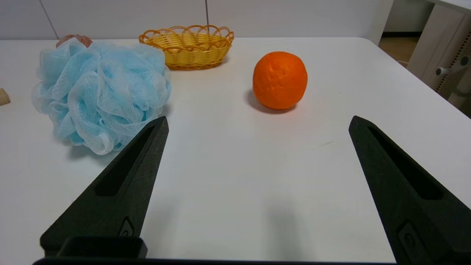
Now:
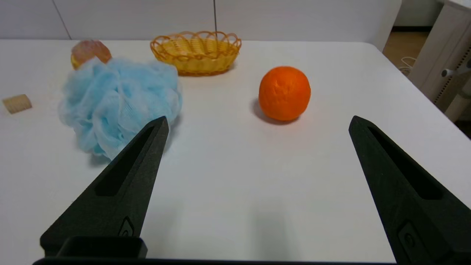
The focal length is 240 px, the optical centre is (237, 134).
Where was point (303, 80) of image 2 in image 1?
[299, 65]
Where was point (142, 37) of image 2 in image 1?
[133, 35]
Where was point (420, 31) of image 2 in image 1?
[410, 36]
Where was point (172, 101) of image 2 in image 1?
[158, 85]
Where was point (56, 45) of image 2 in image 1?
[42, 44]
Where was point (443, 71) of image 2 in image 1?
[438, 70]
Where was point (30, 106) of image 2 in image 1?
[8, 101]
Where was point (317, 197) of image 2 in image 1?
[319, 185]
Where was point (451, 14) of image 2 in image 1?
[442, 14]
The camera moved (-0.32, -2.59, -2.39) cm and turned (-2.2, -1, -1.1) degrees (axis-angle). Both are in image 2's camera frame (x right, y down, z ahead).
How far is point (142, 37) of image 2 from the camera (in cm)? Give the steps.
In image 1: (133, 35)
Lens distortion: small
Corrected for the turn = (133, 35) rotated by (2.2, 1, 1.1) degrees = (138, 23)
Disparity in y = 23 - 37 = -14 px
Pixels from centre = 23 - 134 = -111 px
Depth = (focal length × move down - pixels from centre × move ahead) / disparity = (240 × (-2.59) - (-111) × (-2.39)) / (-14) = (-621.6 - 265.29) / (-14) = -886.89 / (-14) = 63.3 cm
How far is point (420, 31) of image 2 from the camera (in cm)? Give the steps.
In image 1: (410, 36)
Lens distortion: small
Corrected for the turn = (410, 36) rotated by (2.2, 1, 1.1) degrees = (421, 27)
Disparity in y = 27 - 31 = -4 px, too small to triangulate
Estimated depth ≈ 263.5 cm
